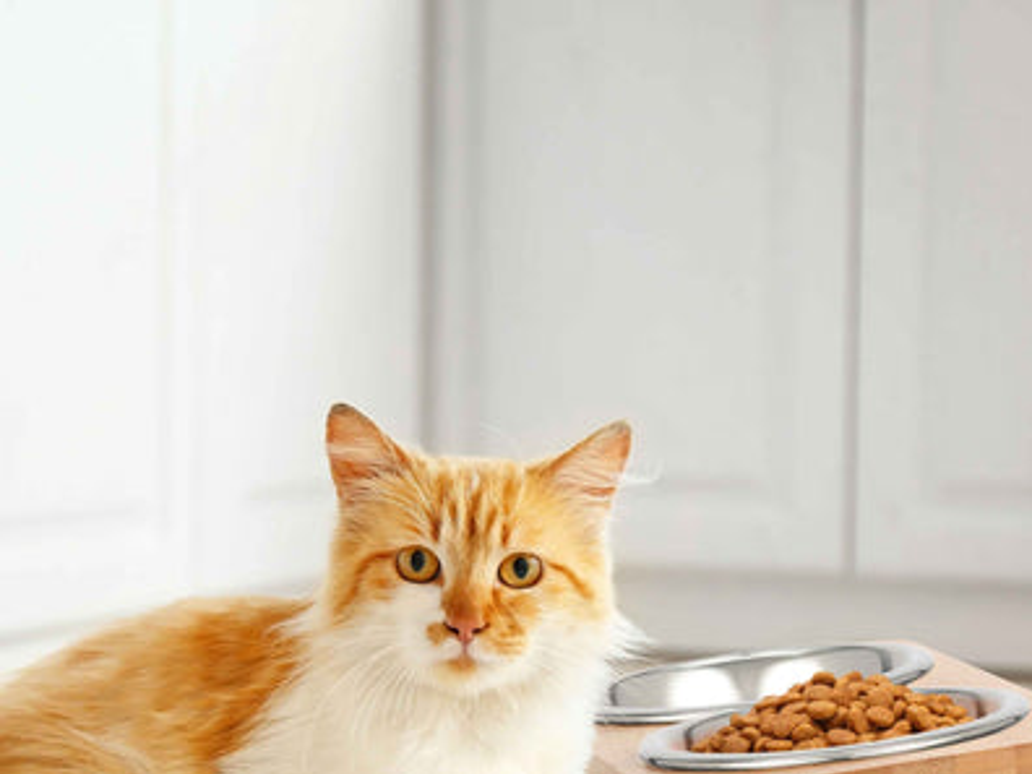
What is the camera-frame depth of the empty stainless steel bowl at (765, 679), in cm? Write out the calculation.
Edge pixels: (598, 711), (930, 654)
Actual span across the line of sight ≈ 14.6 cm
Span in pixels = √((930 - 598)² + (711 - 654)²) = 337 px
Focal length ≈ 2970 px
Distance = focal length · actual span / span in pixels = 2970 · 14.6 / 337 = 128.7 cm
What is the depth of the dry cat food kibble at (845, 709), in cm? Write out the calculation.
Edge pixels: (688, 742), (968, 714)
Actual span across the line of sight ≈ 10.7 cm
Span in pixels = √((968 - 688)² + (742 - 714)²) = 281 px
Distance = focal length · actual span / span in pixels = 2970 · 10.7 / 281 = 113.1 cm
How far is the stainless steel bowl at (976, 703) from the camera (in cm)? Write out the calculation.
Edge pixels: (640, 756), (1028, 708)
Actual span across the line of sight ≈ 14.6 cm
Span in pixels = √((1028 - 640)² + (756 - 708)²) = 391 px
Distance = focal length · actual span / span in pixels = 2970 · 14.6 / 391 = 110.9 cm
